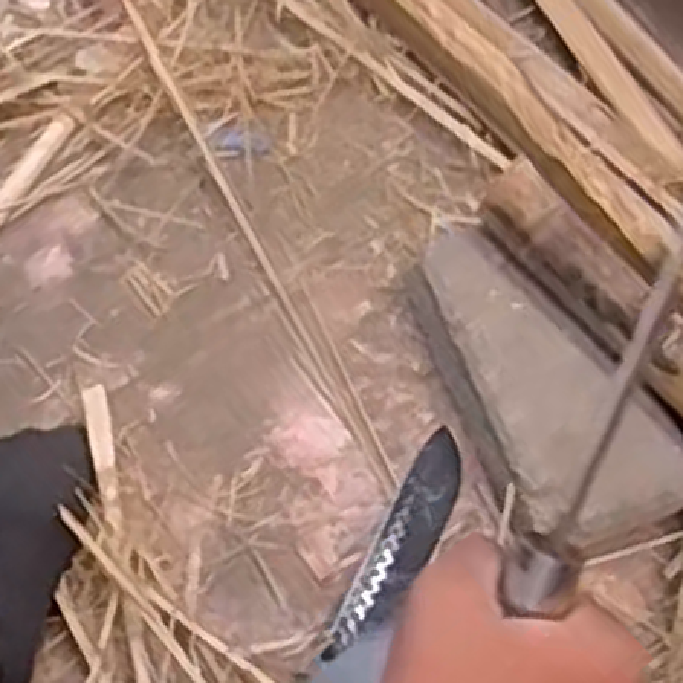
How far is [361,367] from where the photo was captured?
79.1 cm

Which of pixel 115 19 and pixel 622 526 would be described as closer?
pixel 622 526

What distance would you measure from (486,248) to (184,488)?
24.1 cm

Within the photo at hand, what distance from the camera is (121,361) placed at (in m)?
0.79

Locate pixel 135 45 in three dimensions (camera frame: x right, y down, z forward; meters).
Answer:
(-0.139, -0.199, 0.845)

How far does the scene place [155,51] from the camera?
847mm

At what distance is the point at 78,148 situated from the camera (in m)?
0.84

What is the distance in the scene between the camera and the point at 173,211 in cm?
83.0

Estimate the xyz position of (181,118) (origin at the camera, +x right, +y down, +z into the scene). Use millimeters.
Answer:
(-109, -151, 846)

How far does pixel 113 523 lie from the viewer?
71.5cm

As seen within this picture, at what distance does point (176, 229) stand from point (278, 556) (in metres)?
0.23

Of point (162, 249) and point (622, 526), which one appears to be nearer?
point (622, 526)

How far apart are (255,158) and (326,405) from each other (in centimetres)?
18.4

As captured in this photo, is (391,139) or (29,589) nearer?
(29,589)

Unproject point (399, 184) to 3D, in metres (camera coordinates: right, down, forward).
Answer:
(0.040, -0.107, 0.844)

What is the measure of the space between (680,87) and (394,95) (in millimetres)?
195

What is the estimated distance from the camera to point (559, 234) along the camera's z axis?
0.71 meters

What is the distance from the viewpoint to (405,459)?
762mm

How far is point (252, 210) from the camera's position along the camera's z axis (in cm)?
83.5

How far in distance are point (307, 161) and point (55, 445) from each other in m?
0.26

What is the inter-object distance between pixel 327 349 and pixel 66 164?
220 mm
